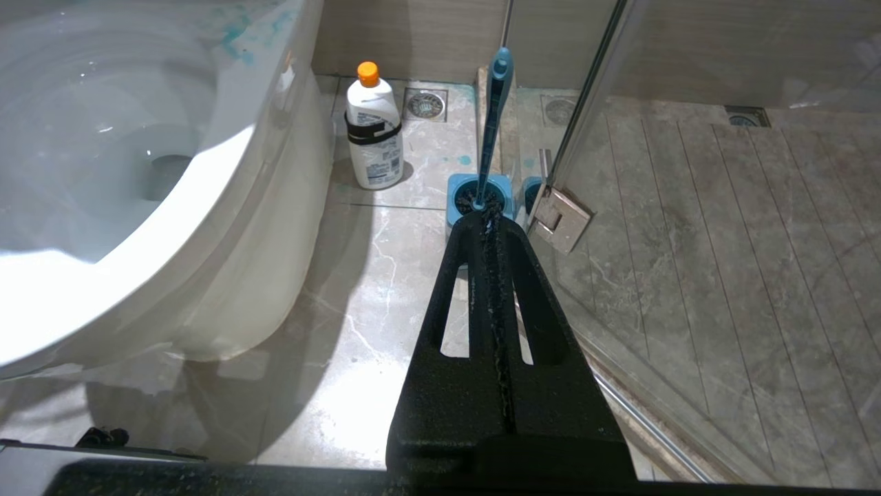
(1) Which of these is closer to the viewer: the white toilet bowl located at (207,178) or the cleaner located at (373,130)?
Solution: the white toilet bowl
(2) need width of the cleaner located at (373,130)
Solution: 8.9 cm
